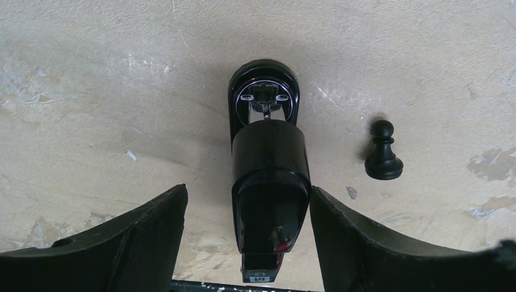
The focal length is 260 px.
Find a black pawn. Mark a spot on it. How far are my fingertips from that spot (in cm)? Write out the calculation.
Where the fingertips would meet: pixel (247, 191), depth ~ 14.8 cm
Black pawn: pixel (384, 165), depth ~ 14.9 cm
Ahead = object depth - fingertip depth = 14.9 - 14.8 = 0.1 cm
Right of the fingertips ~ 7.8 cm
Down from the fingertips ~ -1.4 cm
Straight-line distance = sqrt(ahead**2 + right**2 + down**2) = sqrt(0.1**2 + 7.8**2 + (-1.4)**2) = 7.9 cm
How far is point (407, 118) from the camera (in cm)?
15.0
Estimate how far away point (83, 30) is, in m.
0.117
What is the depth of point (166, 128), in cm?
14.8
